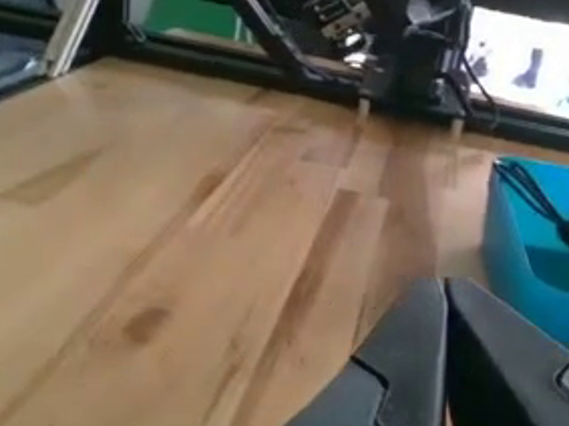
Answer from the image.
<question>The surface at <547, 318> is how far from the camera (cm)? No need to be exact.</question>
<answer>32 cm.</answer>
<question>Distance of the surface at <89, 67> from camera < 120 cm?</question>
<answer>Yep.</answer>
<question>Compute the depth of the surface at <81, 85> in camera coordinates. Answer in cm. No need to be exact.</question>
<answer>70 cm.</answer>
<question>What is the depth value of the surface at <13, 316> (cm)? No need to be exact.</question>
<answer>37 cm.</answer>
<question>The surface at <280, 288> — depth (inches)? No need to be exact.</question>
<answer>16 in.</answer>
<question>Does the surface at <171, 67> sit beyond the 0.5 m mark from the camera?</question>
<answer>Yep.</answer>
